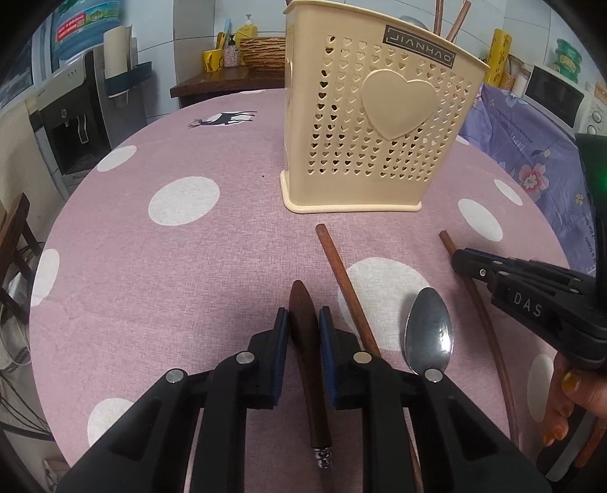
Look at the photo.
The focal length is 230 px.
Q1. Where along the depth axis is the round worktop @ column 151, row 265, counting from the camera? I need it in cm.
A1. I'd say 14.2 cm.

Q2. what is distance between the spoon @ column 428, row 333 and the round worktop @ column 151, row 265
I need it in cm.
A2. They're about 18.8 cm apart.

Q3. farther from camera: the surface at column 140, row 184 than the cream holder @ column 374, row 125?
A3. yes

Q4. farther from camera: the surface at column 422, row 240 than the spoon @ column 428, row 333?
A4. yes

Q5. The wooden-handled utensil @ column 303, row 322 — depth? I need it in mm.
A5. Roughly 118 mm.

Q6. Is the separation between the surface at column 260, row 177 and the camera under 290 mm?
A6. yes

